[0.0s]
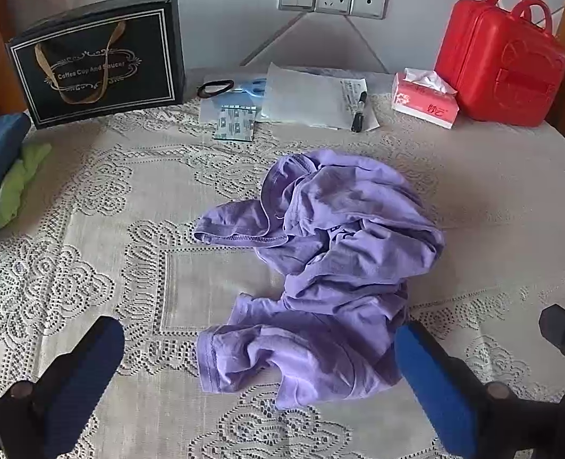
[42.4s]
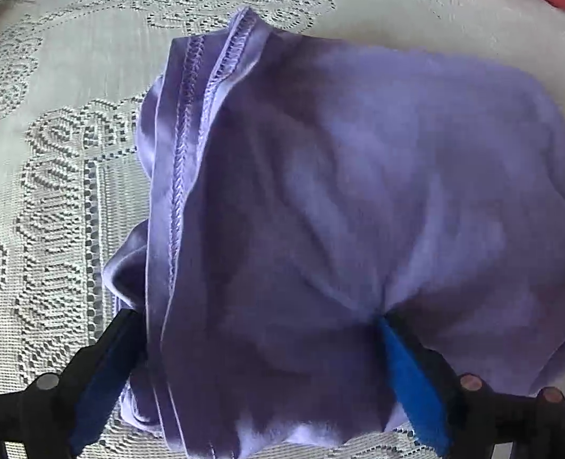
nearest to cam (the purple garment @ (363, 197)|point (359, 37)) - The purple garment @ (363, 197)
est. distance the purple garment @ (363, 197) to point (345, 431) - 7.9cm
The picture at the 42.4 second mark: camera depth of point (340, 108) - 11.8cm
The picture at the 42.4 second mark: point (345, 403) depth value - 9.5cm
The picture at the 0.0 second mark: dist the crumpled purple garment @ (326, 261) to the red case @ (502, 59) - 51.7cm
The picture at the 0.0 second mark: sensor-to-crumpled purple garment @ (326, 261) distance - 23.7cm
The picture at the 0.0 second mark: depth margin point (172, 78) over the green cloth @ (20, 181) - 11.3cm
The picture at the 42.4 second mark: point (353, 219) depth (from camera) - 10.6cm
